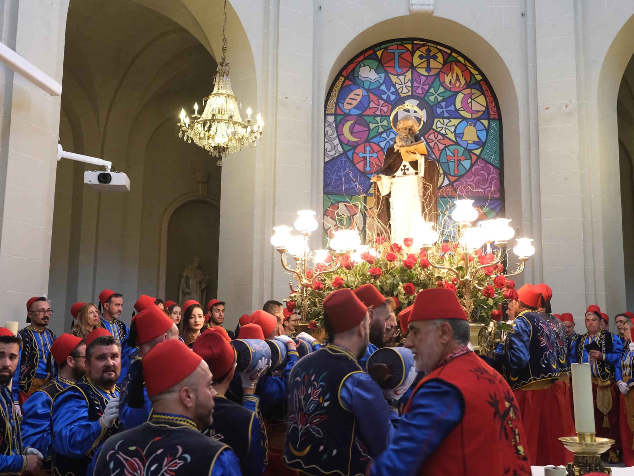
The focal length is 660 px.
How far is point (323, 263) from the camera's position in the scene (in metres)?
6.90

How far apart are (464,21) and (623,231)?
7588 mm

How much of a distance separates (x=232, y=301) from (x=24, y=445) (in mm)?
7220

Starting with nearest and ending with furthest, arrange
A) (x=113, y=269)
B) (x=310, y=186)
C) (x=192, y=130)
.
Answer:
(x=192, y=130), (x=310, y=186), (x=113, y=269)

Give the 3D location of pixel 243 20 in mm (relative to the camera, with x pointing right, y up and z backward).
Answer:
(-1269, 3748, -11354)

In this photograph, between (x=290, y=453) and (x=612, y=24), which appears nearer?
(x=290, y=453)

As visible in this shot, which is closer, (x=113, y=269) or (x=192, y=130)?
(x=192, y=130)

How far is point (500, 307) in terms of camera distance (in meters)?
6.12

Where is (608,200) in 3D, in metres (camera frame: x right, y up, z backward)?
(5.10, 0.66, -11.59)

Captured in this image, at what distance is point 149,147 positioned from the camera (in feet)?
55.9

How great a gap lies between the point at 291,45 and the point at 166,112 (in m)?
6.50

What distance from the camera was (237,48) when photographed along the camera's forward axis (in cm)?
1160

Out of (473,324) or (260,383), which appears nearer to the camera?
(260,383)

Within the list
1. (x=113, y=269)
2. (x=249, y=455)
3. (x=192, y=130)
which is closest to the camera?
(x=249, y=455)

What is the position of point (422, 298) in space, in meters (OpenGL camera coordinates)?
(0.42, -0.24, -2.66)

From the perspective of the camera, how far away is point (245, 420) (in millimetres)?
2878

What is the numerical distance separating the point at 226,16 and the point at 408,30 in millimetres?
3560

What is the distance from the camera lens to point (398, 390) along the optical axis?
3121 millimetres

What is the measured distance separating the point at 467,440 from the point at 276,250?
8.68m

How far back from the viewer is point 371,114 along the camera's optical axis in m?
12.7

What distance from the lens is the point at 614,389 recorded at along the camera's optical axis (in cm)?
877

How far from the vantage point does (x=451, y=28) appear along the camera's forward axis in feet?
40.9

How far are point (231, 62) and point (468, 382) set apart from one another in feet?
33.8
